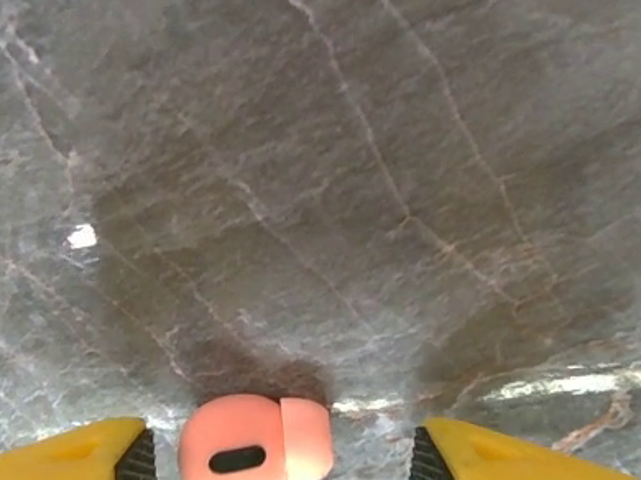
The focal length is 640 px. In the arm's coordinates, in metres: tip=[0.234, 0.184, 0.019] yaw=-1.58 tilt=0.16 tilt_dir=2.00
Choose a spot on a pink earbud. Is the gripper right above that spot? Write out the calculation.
Pink earbud: pixel (252, 444)
Spot straight below the gripper: (283, 446)
Gap right in the image ~ -0.003 m
Gap up in the image ~ 0.005 m
Image right, in the arm's axes = (cos(yaw), sin(yaw)) = (cos(-1.58), sin(-1.58)) = (-0.009, -1.000)
Image up, in the arm's axes = (-sin(yaw), cos(yaw)) = (1.000, -0.009)
Move = gap right * image right + gap up * image up = -0.003 * (-0.009, -1.000) + 0.005 * (1.000, -0.009) = (0.005, 0.003) m
Target = tip + move = (0.234, 0.184) + (0.005, 0.003) = (0.239, 0.187) m
Distance to move = sqrt(0.005**2 + 0.003**2) = 0.006 m
Lined up (within 0.02 m)? 0.006 < 0.02, so yes
